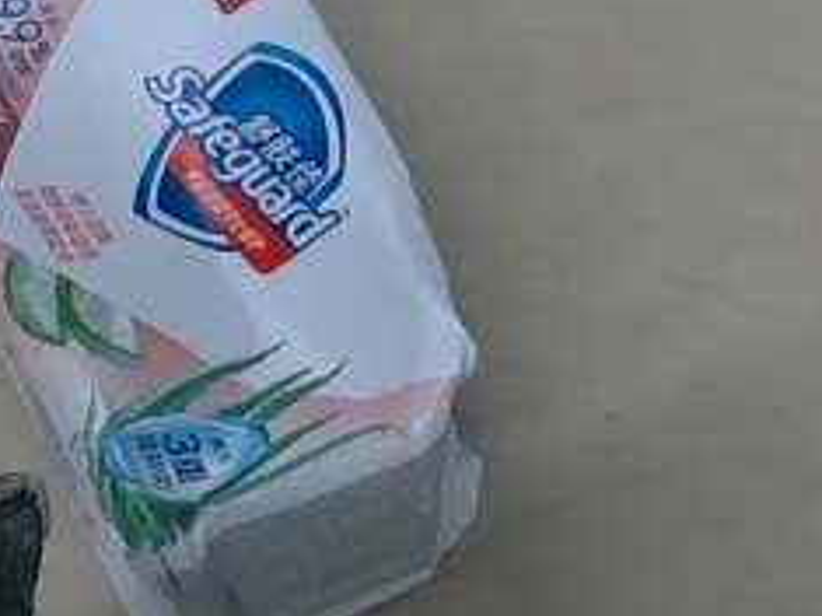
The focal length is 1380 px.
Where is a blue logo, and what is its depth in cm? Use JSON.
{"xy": [243, 176], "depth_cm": 16.6}
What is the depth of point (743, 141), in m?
0.21
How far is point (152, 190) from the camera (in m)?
0.17
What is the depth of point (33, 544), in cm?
9.8
